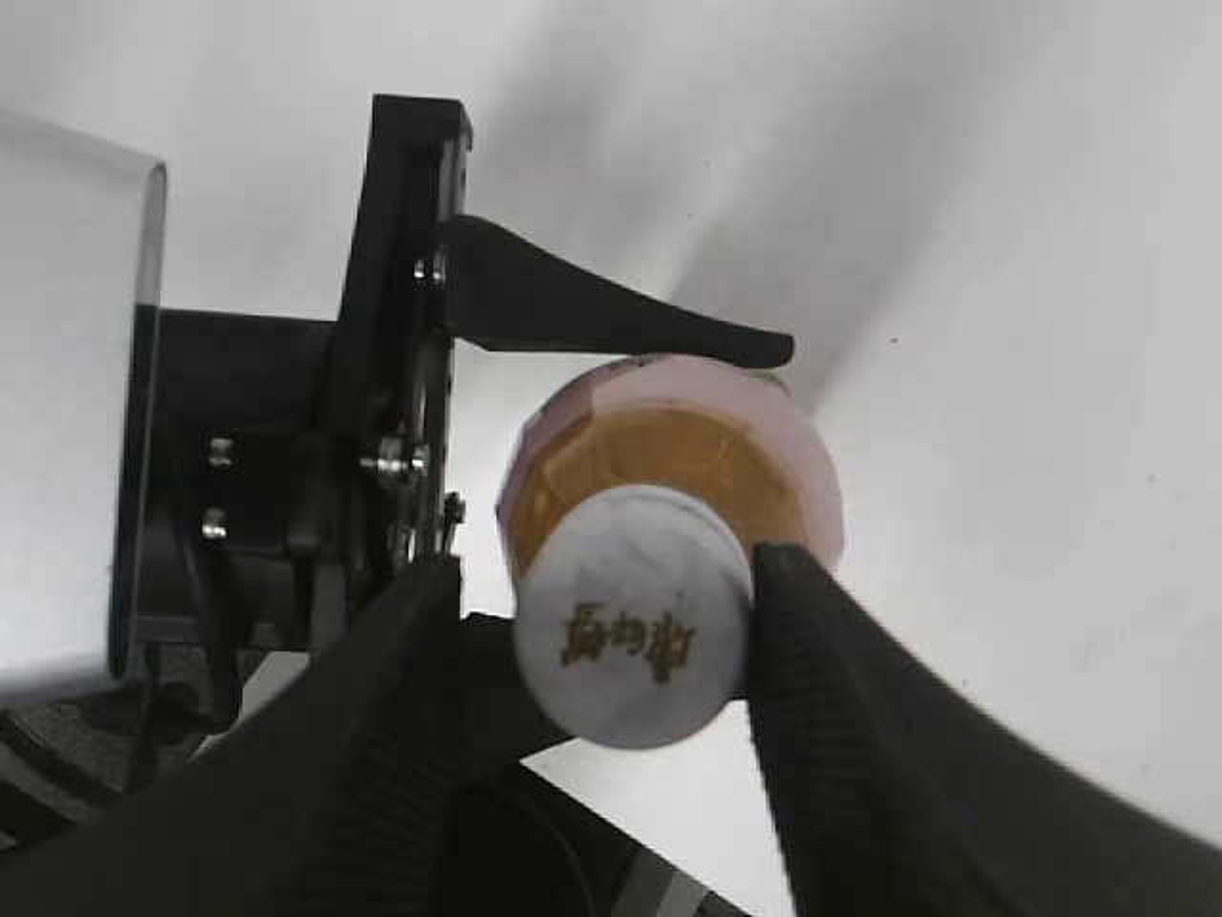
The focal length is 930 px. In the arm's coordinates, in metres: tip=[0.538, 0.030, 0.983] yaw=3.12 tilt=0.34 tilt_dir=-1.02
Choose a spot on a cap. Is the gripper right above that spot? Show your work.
Cap: pixel (632, 644)
Where the gripper would land: (606, 620)
Offset right in the picture ≈ 0.005 m
Offset up in the picture ≈ 0.001 m
Picture right, in the arm's axes = (cos(yaw), sin(yaw)) = (cos(3.12), sin(3.12)) = (-1.000, 0.022)
Picture up, in the arm's axes = (-sin(yaw), cos(yaw)) = (-0.022, -1.000)
Move = offset right · picture right + offset up · picture up = 0.005 · (-1.000, 0.022) + 0.001 · (-0.022, -1.000) = (-0.005, -0.001) m
Target = tip + move = (0.538, 0.030) + (-0.005, -0.001) = (0.533, 0.029) m
Distance to move = √((-0.005)² + (-0.001)²) = 0.005 m
Lined up (within 0.02 m)? 0.005 < 0.02, so yes
